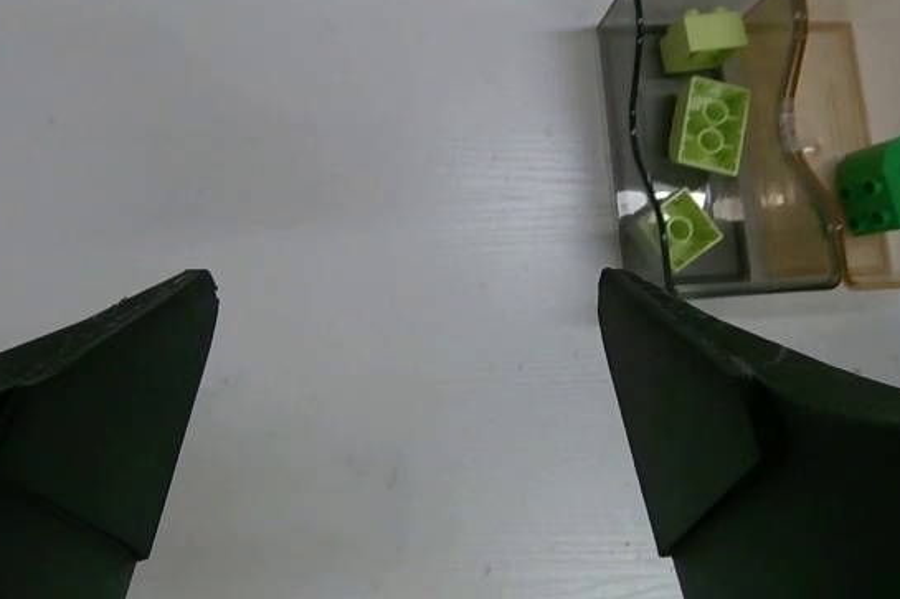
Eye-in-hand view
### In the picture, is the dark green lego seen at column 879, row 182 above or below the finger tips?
In the picture, the dark green lego seen at column 879, row 182 is above the finger tips.

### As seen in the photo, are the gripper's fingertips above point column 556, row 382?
Yes.

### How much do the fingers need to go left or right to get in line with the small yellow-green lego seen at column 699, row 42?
My estimate is 14.6 centimeters right.

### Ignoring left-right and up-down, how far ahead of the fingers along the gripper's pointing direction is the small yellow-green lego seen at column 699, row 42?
19.3 centimeters more.

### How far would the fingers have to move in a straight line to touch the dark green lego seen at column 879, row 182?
About 29.5 centimeters.

